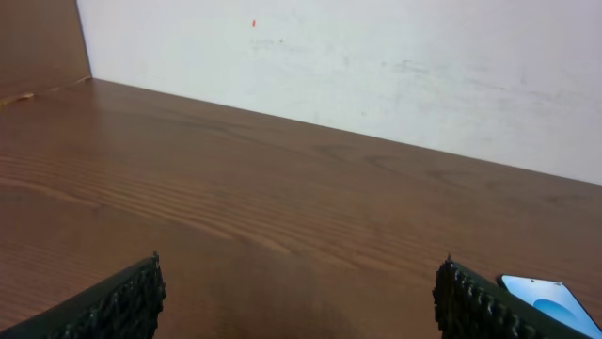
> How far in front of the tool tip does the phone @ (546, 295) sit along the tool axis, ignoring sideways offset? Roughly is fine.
For the fingertips to be even with the phone @ (546, 295), the arm must advance 155 millimetres.
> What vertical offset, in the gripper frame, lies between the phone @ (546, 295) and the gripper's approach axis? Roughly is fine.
The up/down move of the end effector in its own frame that lines it up with the phone @ (546, 295) is 183 millimetres down.
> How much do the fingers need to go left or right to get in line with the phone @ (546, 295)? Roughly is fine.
Centering the tool tip on the phone @ (546, 295) calls for a sideways translation of 254 millimetres to the right.
